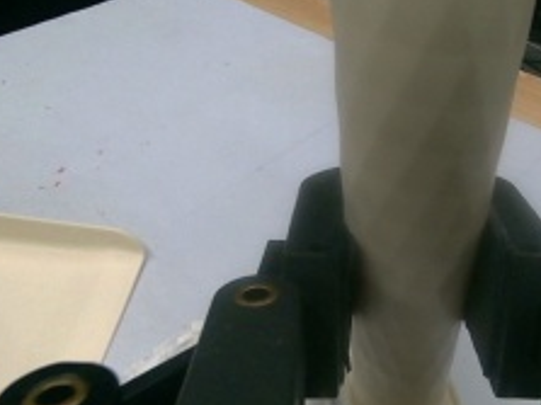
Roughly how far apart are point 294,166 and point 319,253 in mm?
241

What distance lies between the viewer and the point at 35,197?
0.312 m

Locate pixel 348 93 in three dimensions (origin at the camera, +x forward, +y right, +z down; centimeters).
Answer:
(6.9, 1.0, -1.4)

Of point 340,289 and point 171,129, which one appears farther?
point 171,129

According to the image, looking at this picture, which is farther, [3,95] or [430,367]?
[3,95]

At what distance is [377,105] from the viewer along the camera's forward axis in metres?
0.066

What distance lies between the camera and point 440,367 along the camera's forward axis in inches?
4.30

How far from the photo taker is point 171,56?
16.59 inches

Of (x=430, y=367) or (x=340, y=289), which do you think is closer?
(x=340, y=289)

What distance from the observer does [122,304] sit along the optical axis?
254mm

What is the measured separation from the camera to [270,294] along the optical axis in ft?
0.241

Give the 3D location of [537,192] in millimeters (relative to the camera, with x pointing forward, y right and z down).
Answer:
(284, 154, -6)

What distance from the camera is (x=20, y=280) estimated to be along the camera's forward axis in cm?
27.0

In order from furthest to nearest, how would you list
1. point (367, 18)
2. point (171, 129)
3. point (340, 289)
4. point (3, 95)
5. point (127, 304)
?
1. point (3, 95)
2. point (171, 129)
3. point (127, 304)
4. point (340, 289)
5. point (367, 18)

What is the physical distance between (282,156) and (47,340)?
0.513ft

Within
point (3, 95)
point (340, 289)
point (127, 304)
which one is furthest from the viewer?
point (3, 95)

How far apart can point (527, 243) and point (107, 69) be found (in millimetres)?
388

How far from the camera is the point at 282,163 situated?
31.9 centimetres

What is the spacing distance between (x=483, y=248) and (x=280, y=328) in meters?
0.038

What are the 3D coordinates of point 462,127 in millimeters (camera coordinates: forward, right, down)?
(64, 24, -10)

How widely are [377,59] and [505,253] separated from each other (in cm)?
3.5

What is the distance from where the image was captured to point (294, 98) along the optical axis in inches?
14.63

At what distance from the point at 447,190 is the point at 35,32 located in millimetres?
465
